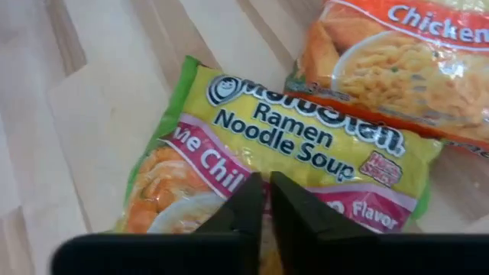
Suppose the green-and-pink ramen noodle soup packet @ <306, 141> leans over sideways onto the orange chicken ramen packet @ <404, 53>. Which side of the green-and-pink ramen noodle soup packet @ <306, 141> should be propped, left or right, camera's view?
Right
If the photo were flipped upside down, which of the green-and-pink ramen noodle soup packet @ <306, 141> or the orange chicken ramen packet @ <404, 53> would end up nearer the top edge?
The green-and-pink ramen noodle soup packet
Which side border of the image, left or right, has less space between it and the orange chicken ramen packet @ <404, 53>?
Right
